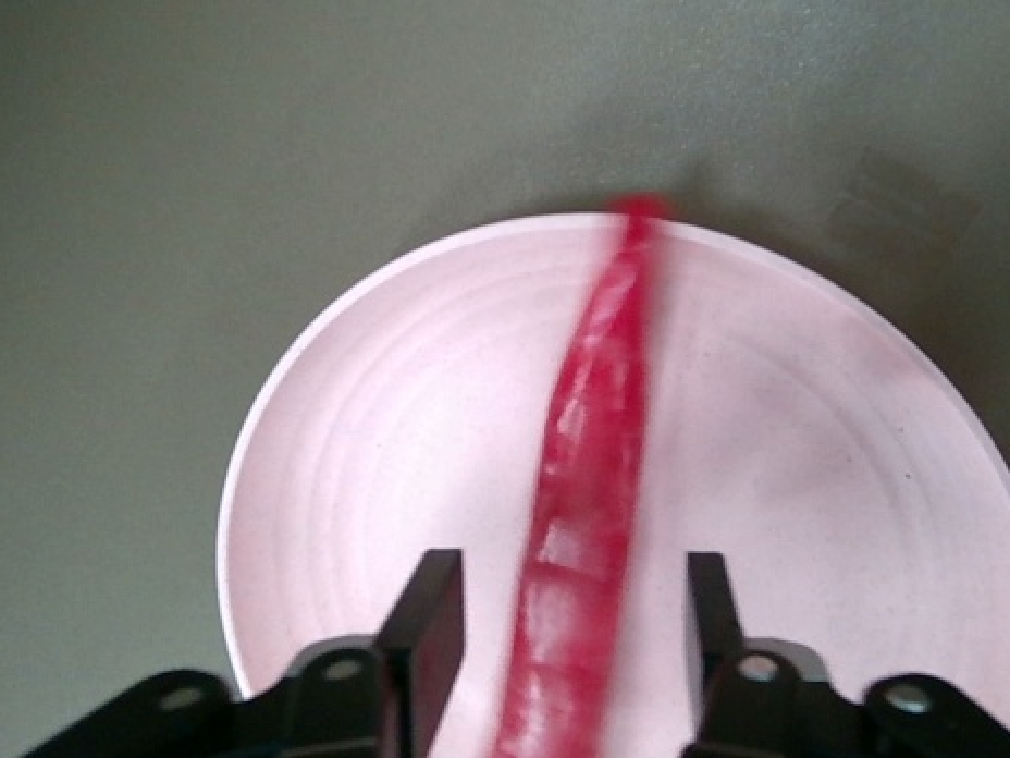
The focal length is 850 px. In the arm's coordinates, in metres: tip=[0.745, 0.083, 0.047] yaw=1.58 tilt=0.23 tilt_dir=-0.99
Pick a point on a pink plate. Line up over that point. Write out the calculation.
Pink plate: pixel (836, 469)
Where the gripper would land: (617, 497)
Gap right in the picture ~ 0.052 m
Gap up in the picture ~ 0.009 m
Picture right, in the arm's axes = (cos(yaw), sin(yaw)) = (cos(1.58), sin(1.58)) = (-0.009, 1.000)
Picture up, in the arm's axes = (-sin(yaw), cos(yaw)) = (-1.000, -0.009)
Move = gap right * picture right + gap up * picture up = 0.052 * (-0.009, 1.000) + 0.009 * (-1.000, -0.009) = (-0.009, 0.052) m
New position = tip + move = (0.745, 0.083) + (-0.009, 0.052) = (0.736, 0.135) m
Distance to move = sqrt((-0.009)**2 + 0.052**2) = 0.053 m
Already lined up (within 0.02 m)? 0.053 >= 0.02, so no
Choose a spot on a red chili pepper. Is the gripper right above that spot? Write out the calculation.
Red chili pepper: pixel (599, 425)
Where the gripper would land: (617, 497)
Gap right in the picture ~ -0.004 m
Gap up in the picture ~ 0.018 m
Picture right, in the arm's axes = (cos(yaw), sin(yaw)) = (cos(1.58), sin(1.58)) = (-0.009, 1.000)
Picture up, in the arm's axes = (-sin(yaw), cos(yaw)) = (-1.000, -0.009)
Move = gap right * picture right + gap up * picture up = -0.004 * (-0.009, 1.000) + 0.018 * (-1.000, -0.009) = (-0.018, -0.004) m
New position = tip + move = (0.745, 0.083) + (-0.018, -0.004) = (0.727, 0.079) m
Distance to move = sqrt((-0.018)**2 + (-0.004)**2) = 0.018 m
Lined up (within 0.02 m)? 0.018 < 0.02, so yes
